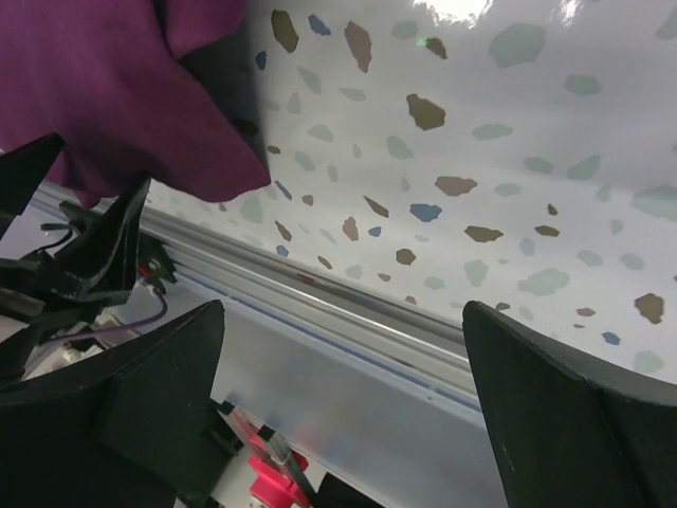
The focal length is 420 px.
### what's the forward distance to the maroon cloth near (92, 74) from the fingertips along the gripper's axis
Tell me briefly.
12.4 cm forward.

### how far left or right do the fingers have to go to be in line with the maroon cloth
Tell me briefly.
Estimate: 12.8 cm to the left.

